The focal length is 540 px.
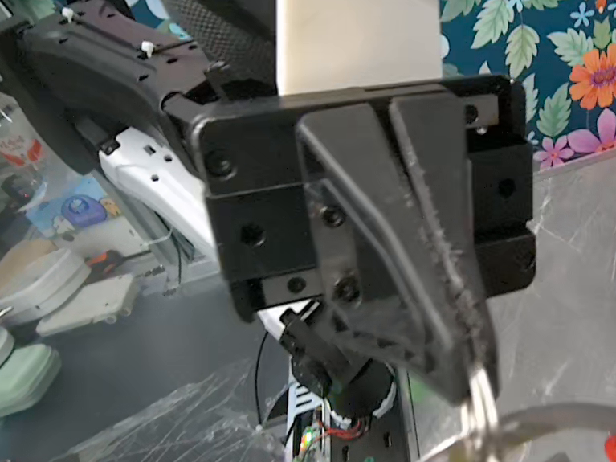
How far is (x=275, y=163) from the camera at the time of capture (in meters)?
0.156

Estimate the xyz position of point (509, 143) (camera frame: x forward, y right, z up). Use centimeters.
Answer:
(16.9, 6.6, 2.8)

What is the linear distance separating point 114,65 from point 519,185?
0.870 ft

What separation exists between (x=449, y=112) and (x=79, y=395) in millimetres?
682

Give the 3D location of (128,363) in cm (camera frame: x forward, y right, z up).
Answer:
(73.7, -19.2, -14.4)

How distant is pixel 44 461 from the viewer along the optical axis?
68.3 cm

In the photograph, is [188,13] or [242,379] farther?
[242,379]

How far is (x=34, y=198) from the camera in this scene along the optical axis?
873 mm

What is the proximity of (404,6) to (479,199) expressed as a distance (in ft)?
0.200

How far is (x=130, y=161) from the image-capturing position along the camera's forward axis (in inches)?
18.37

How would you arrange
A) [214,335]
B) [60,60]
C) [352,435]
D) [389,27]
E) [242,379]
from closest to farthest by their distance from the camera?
[389,27], [60,60], [352,435], [242,379], [214,335]

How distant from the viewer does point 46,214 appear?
2.880ft

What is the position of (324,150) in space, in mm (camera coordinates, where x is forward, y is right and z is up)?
(137, 5, 19)

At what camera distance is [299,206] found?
16.5 centimetres

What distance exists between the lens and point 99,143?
0.472 m

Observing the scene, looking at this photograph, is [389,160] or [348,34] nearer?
[389,160]

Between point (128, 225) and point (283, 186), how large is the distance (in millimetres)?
754

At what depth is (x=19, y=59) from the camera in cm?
43.4

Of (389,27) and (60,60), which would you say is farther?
(60,60)

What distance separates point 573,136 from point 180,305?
579mm

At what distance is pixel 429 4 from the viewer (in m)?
0.155

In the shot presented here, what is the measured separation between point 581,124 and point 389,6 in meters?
0.676

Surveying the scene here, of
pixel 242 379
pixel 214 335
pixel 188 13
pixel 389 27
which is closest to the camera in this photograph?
pixel 389 27
